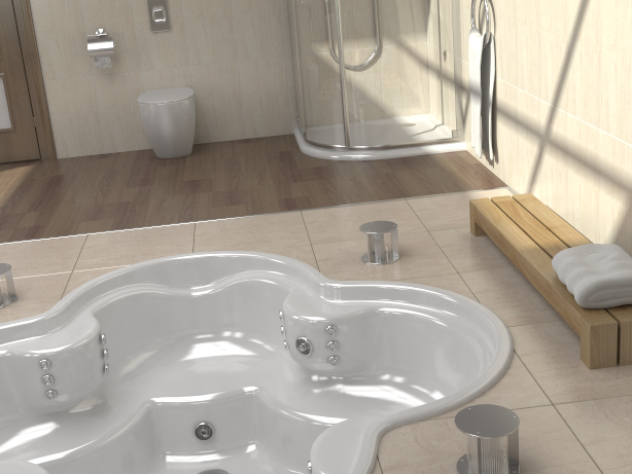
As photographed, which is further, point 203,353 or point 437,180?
point 437,180

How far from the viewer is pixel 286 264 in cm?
362

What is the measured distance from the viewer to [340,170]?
16.3ft

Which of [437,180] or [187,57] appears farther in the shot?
[187,57]

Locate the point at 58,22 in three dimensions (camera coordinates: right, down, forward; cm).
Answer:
(-158, -132, 554)

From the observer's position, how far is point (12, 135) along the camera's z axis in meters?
5.75

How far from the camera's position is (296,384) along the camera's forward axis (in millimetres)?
3478

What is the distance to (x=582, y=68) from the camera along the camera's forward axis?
3321 millimetres

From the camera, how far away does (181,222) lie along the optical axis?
429cm

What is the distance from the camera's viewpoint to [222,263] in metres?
3.78

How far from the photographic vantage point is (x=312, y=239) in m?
3.91

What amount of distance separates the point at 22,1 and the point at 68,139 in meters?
0.88

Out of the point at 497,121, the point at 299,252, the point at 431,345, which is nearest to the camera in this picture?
the point at 431,345

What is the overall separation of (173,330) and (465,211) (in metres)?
1.39

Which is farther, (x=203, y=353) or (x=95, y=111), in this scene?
(x=95, y=111)

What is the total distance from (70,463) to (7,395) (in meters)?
0.33

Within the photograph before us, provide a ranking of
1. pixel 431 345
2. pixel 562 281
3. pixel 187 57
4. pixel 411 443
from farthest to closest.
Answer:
pixel 187 57, pixel 431 345, pixel 562 281, pixel 411 443

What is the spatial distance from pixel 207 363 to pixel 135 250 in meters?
0.61

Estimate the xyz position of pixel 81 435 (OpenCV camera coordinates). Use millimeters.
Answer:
(-843, 714, 3276)

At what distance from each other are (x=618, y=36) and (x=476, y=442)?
1.55m

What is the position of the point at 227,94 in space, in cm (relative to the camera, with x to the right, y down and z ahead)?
(-56, -91, 579)

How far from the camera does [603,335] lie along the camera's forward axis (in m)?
2.59

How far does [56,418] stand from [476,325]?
154 cm
